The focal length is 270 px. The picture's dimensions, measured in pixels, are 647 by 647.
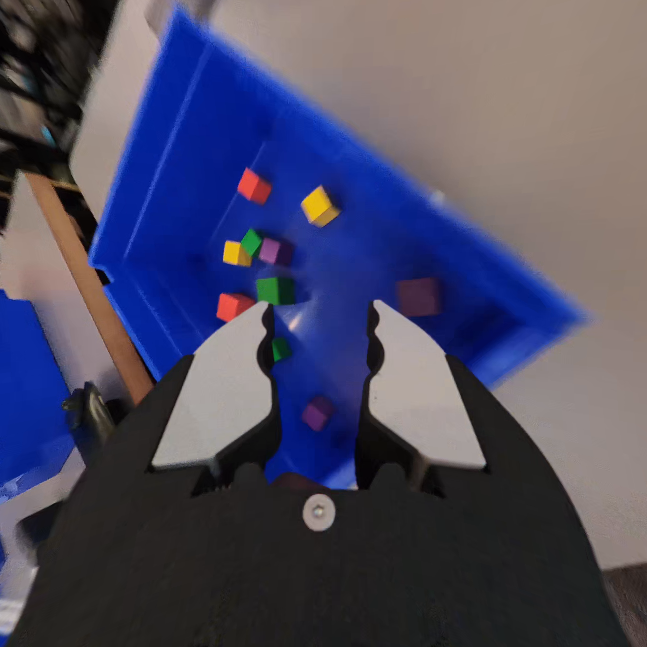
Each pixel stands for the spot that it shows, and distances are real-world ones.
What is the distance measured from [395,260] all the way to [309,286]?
0.082 metres

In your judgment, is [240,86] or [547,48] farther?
[240,86]

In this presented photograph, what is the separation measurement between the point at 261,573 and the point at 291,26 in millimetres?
371

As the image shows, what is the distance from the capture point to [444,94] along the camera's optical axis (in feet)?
0.634

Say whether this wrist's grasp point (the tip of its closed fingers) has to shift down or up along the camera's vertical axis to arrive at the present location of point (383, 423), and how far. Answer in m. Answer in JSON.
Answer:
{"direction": "down", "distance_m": 0.035}

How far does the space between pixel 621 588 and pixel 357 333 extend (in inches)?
13.13

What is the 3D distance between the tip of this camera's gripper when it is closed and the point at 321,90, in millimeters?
216

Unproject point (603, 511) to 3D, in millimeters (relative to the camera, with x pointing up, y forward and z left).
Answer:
(-118, 170, -175)

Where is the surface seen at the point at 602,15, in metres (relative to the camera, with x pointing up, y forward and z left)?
(0.173, 0.153, -0.157)

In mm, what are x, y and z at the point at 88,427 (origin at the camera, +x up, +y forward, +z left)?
(-125, 327, 283)

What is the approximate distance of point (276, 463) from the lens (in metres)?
0.218

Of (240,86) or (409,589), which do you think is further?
(240,86)

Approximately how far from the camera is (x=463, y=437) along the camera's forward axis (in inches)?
2.59

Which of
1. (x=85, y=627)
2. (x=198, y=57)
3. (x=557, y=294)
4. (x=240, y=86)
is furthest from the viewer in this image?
(x=240, y=86)

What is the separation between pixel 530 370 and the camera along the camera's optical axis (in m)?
0.181

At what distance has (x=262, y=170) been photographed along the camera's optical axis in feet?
0.896

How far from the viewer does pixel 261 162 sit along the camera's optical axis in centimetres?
27.2

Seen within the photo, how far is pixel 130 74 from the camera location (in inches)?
14.43

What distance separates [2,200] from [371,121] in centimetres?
120.6

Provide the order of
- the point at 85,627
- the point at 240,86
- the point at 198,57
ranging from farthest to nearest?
the point at 240,86
the point at 198,57
the point at 85,627

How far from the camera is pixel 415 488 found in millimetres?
66

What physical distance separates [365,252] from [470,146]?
10.0 cm

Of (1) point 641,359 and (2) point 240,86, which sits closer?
(1) point 641,359

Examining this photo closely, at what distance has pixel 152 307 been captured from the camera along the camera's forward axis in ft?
0.830

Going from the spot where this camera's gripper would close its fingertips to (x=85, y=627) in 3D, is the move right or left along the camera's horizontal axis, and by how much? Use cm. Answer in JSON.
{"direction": "left", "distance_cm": 3.2}

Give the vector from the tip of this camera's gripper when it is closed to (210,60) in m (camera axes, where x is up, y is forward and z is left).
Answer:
(0.183, 0.055, 0.081)

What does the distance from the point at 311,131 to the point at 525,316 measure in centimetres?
17.1
